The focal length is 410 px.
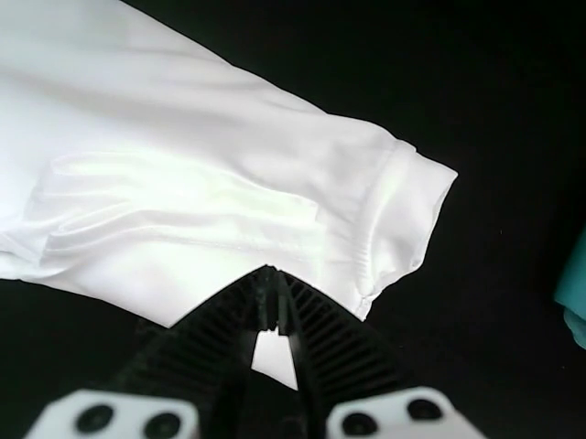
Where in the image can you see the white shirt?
(183, 182)

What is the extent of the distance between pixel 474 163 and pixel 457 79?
38 mm

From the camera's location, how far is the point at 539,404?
0.214 metres

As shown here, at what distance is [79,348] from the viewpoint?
8.85 inches

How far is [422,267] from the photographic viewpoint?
0.202 meters

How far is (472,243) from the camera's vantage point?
197 mm

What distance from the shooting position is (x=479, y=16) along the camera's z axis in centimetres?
17.7

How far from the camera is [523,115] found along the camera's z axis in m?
0.183

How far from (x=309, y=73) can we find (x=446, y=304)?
128 mm

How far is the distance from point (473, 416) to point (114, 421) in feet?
0.675

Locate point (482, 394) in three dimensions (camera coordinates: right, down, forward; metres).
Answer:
(0.099, 0.093, 0.214)

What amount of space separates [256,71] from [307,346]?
0.134 meters

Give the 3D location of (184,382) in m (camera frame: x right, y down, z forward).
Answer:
(-0.021, 0.034, 0.084)

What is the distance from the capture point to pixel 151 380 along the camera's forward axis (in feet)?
0.275

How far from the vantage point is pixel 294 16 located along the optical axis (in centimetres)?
18.1
